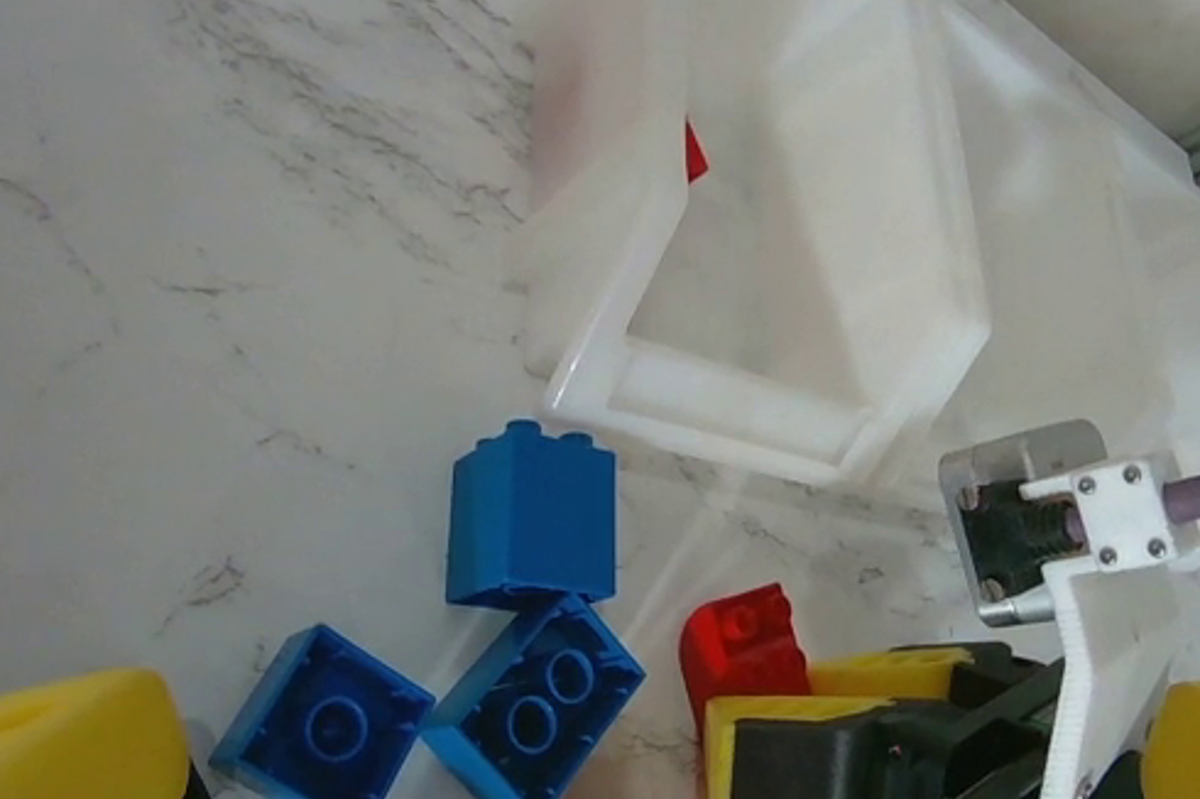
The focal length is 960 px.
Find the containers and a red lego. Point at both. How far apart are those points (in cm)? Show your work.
Containers: at (853, 236), depth ≈ 32.9 cm
Red lego: at (748, 640), depth ≈ 27.9 cm
Offset across the image ≈ 13.4 cm
Depth offset = 32.9 - 27.9 = 5.0 cm
Distance = sqrt(offset across the image^2 + depth offset^2) = sqrt(13.4^2 + 5.0^2) = 14.3 cm
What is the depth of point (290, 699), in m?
0.196
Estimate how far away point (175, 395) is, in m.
0.219
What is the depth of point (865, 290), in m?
0.320
